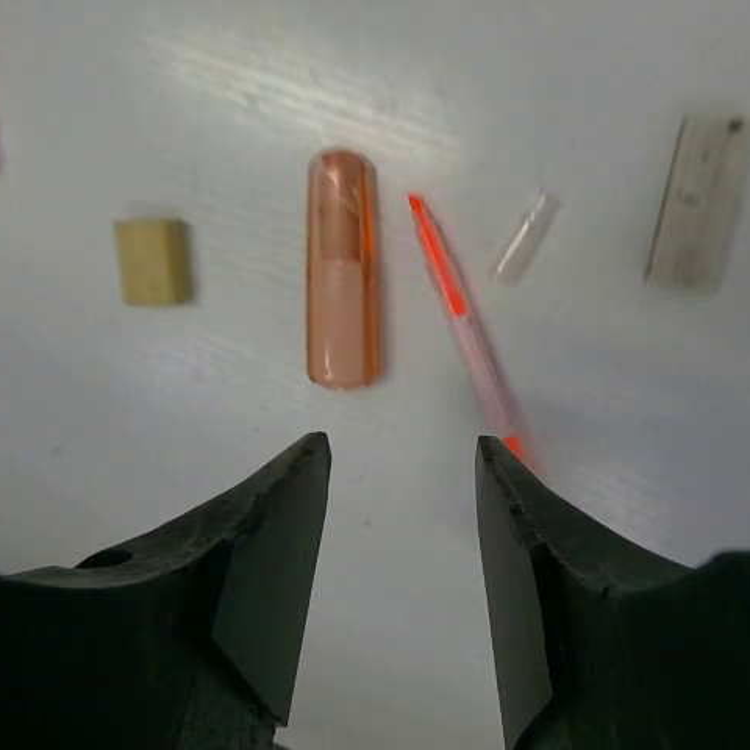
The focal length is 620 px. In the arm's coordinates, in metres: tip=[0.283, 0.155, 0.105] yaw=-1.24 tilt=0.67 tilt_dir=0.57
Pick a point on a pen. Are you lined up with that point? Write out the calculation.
Pen: at (469, 339)
Going straight down, the gripper lands at: (451, 371)
Offset right in the image: about 0.006 m
Offset up in the image: about 0.013 m
Image right, in the arm's axes = (cos(yaw), sin(yaw)) = (cos(-1.24), sin(-1.24)) = (0.325, -0.946)
Image up, in the arm's axes = (-sin(yaw), cos(yaw)) = (0.946, 0.325)
Move = offset right * image right + offset up * image up = 0.006 * (0.325, -0.946) + 0.013 * (0.946, 0.325) = (0.014, -0.001) m
Goal = tip + move = (0.283, 0.155) + (0.014, -0.001) = (0.297, 0.154) m
Length of the move = sqrt(0.014^2 + (-0.001)^2) = 0.014 m
Lined up (within 0.02 m)? 0.014 < 0.02, so yes
